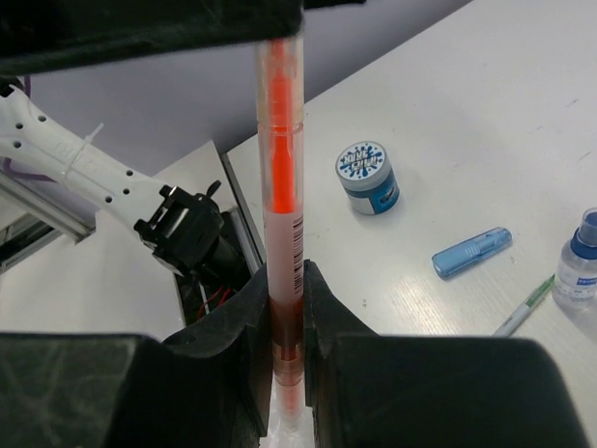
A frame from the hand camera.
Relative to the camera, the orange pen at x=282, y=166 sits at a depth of 8.4 centimetres.
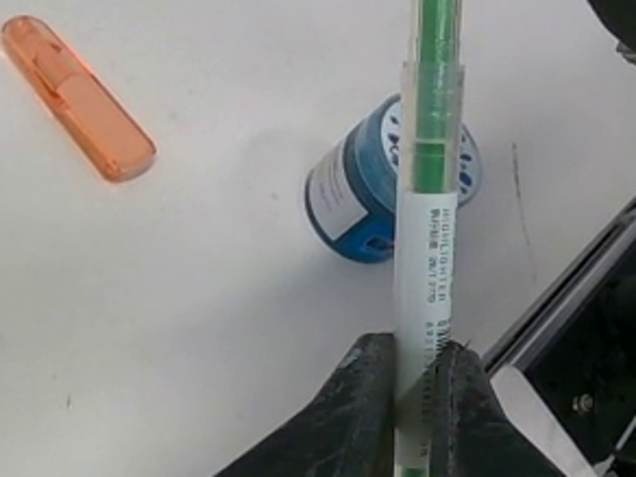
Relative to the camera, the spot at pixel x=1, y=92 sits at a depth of 39.4 centimetres.
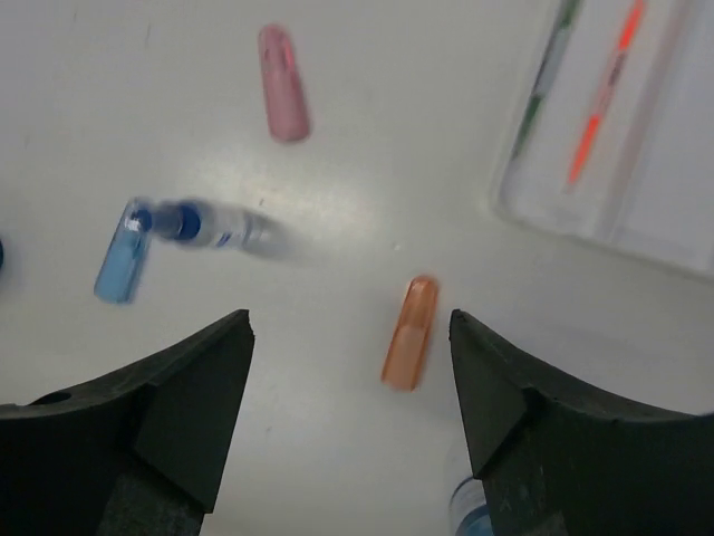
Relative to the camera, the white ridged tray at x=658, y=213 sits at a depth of 30.7 centimetres.
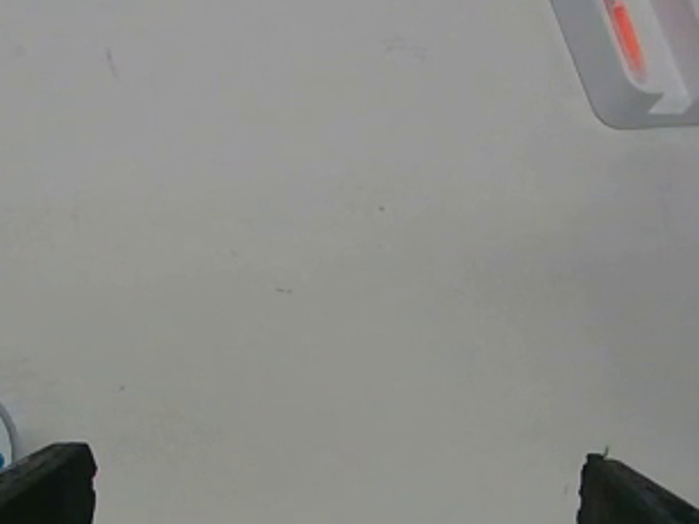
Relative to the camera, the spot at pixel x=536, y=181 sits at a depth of 53.1 centimetres.
